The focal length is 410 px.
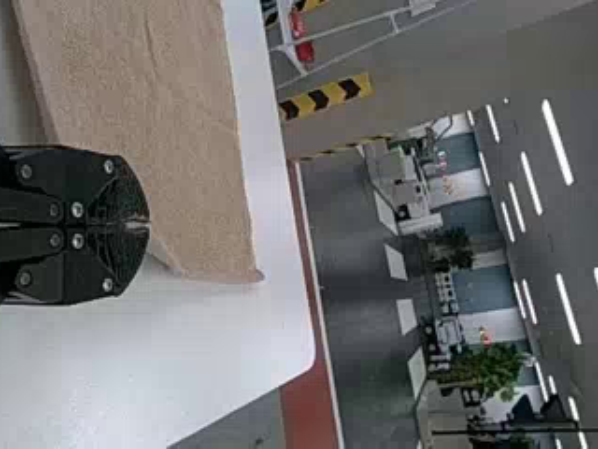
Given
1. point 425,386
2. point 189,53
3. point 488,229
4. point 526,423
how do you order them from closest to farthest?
point 189,53
point 526,423
point 425,386
point 488,229

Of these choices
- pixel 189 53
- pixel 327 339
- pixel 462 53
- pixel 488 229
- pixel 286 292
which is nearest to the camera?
pixel 189 53

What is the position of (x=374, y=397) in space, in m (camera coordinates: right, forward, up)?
(0.755, 4.096, -1.737)

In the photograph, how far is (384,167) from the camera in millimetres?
7058

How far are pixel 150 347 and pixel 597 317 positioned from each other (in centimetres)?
739.2

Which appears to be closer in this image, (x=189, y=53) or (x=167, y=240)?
(x=167, y=240)

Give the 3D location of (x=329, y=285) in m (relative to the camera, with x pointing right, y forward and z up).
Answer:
(0.267, 3.592, -0.535)

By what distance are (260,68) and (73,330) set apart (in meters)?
0.534

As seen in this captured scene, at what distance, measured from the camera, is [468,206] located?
12663 mm

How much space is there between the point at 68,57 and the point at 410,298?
8306 millimetres

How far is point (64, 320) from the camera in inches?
9.99

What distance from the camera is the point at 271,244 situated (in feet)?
1.840

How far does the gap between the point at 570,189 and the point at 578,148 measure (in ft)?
2.804

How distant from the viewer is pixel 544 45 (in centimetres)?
218.2

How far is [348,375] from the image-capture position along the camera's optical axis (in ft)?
11.528

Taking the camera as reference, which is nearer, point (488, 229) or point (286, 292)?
point (286, 292)

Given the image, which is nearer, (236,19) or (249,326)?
(249,326)

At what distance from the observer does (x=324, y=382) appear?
2.937 m

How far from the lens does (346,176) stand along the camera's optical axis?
16.969 feet

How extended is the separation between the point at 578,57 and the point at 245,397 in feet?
9.038

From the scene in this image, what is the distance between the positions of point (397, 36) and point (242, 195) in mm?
2070

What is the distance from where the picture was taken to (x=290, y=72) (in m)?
2.387

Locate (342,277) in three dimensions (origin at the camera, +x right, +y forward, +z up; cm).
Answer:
(42.7, 402.3, -52.5)
